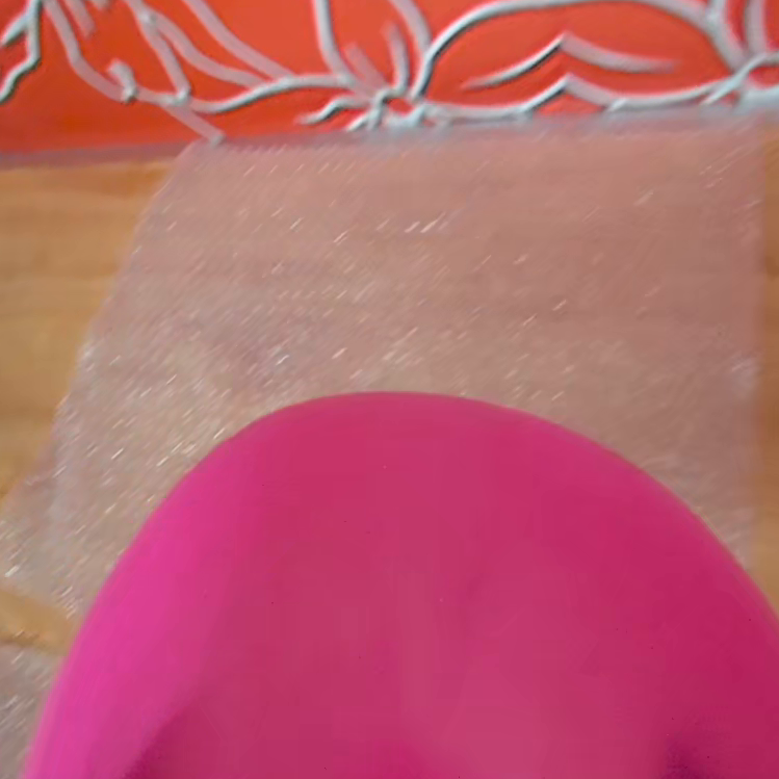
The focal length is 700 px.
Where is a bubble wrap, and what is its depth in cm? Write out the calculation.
Pixel: (533, 270)
Edge pixels: (72, 383), (754, 343)
Apparent size = √((754 − 72)² + (383 − 343)²) = 683 px
Physical size ≈ 41.2 cm
Depth = focal length × physical size / apparent size = 700 × 41.2 / 683 = 42.2 cm
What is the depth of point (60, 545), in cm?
40.9
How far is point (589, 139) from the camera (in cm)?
43.5
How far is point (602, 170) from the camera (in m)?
0.42
